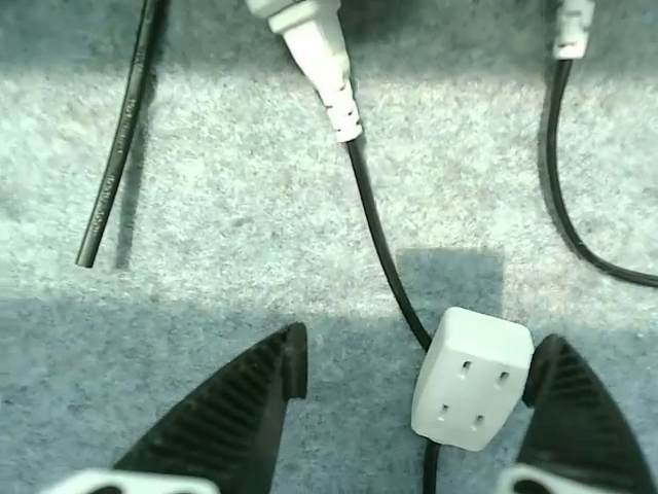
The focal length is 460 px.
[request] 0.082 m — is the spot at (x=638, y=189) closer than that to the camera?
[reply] no
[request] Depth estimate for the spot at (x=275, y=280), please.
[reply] approx. 0.165 m
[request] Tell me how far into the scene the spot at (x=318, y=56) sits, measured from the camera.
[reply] approx. 0.130 m
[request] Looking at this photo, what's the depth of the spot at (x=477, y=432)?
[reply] approx. 0.164 m
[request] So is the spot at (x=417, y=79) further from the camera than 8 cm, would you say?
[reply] yes
